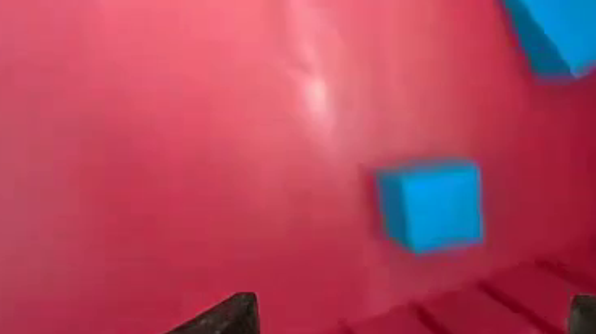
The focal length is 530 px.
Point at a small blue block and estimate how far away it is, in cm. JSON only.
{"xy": [430, 194], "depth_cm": 18.8}
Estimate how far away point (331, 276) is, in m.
0.217
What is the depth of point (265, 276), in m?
0.210
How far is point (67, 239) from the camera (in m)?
0.191
